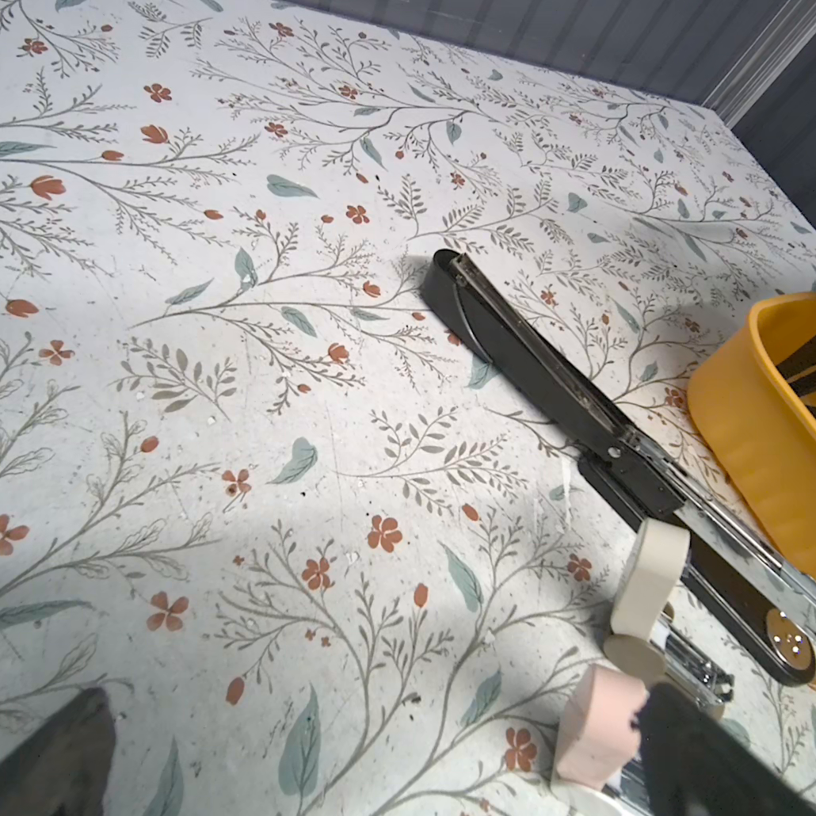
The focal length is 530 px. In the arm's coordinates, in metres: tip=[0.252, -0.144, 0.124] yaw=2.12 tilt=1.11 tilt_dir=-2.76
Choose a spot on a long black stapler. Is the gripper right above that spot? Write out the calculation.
Long black stapler: pixel (763, 600)
Where the gripper would land: (263, 767)
Offset right in the image ≈ 0.254 m
Offset up in the image ≈ 0.072 m
Image right, in the arm's axes = (cos(yaw), sin(yaw)) = (cos(2.12), sin(2.12)) = (-0.522, 0.853)
Image up, in the arm's axes = (-sin(yaw), cos(yaw)) = (-0.853, -0.522)
Move = offset right × image right + offset up × image up = 0.254 × (-0.522, 0.853) + 0.072 × (-0.853, -0.522) = (-0.194, 0.179) m
Target = tip + move = (0.252, -0.144) + (-0.194, 0.179) = (0.058, 0.035) m
Distance to move = √((-0.194)² + 0.179²) = 0.264 m
Lined up (within 0.02 m)? 0.264 ≥ 0.02, so no
